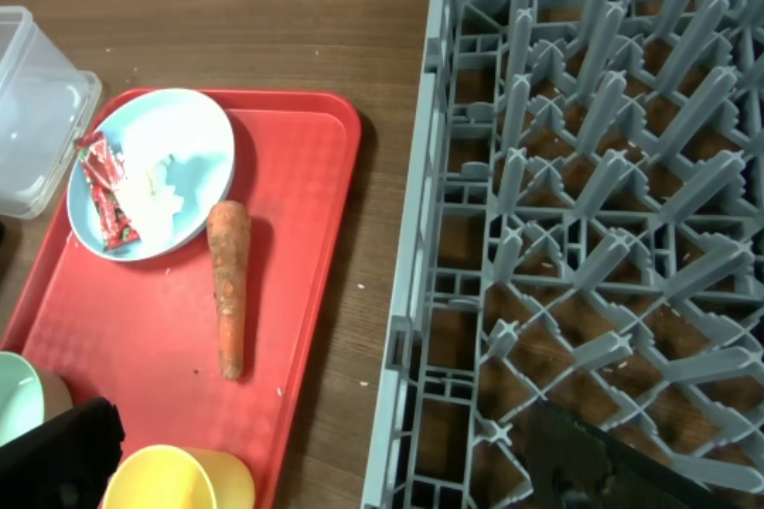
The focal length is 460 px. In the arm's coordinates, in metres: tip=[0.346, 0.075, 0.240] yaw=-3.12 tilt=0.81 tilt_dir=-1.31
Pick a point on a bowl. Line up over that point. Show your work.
Bowl: at (4, 396)
Going straight down, the gripper lands at: (393, 423)
Offset right in the image ≈ -0.359 m
Offset up in the image ≈ 0.020 m
Image right, in the arm's axes = (cos(yaw), sin(yaw)) = (cos(-3.12), sin(-3.12)) = (-1.000, -0.022)
Image up, in the arm's axes = (-sin(yaw), cos(yaw)) = (0.022, -1.000)
Move = offset right × image right + offset up × image up = -0.359 × (-1.000, -0.022) + 0.020 × (0.022, -1.000) = (0.359, -0.012) m
Goal = tip + move = (0.346, 0.075) + (0.359, -0.012) = (0.705, 0.063) m
Length of the move = √(0.359² + (-0.012)²) = 0.359 m
Already lined up (within 0.02 m)? 0.359 ≥ 0.02, so no
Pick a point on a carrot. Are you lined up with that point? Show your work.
Carrot: at (228, 218)
Going straight down, the gripper lands at: (393, 423)
Offset right in the image ≈ -0.133 m
Offset up in the image ≈ 0.157 m
Image right, in the arm's axes = (cos(yaw), sin(yaw)) = (cos(-3.12), sin(-3.12)) = (-1.000, -0.022)
Image up, in the arm's axes = (-sin(yaw), cos(yaw)) = (0.022, -1.000)
Move = offset right × image right + offset up × image up = -0.133 × (-1.000, -0.022) + 0.157 × (0.022, -1.000) = (0.136, -0.154) m
Goal = tip + move = (0.346, 0.075) + (0.136, -0.154) = (0.482, -0.079) m
Length of the move = √(0.136² + (-0.154)²) = 0.205 m
Lined up (within 0.02 m)? 0.205 ≥ 0.02, so no
